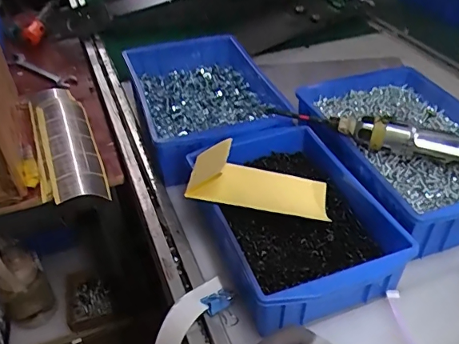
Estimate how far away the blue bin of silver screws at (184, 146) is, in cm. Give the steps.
Opposite edges: (149, 150), (294, 108)
True size ≈ 23.4 cm
Apparent size = sqrt((294 - 149)^2 + (150 - 108)^2) = 151 px
Focal length ≈ 450 px
Depth = focal length * true size / apparent size = 450 * 23.4 / 151 = 69.7 cm
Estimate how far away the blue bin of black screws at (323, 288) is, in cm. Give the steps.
Opposite edges: (262, 131), (340, 311)
True size ≈ 22.9 cm
Apparent size = sqrt((340 - 262)^2 + (311 - 131)^2) = 196 px
Depth = focal length * true size / apparent size = 450 * 22.9 / 196 = 52.6 cm
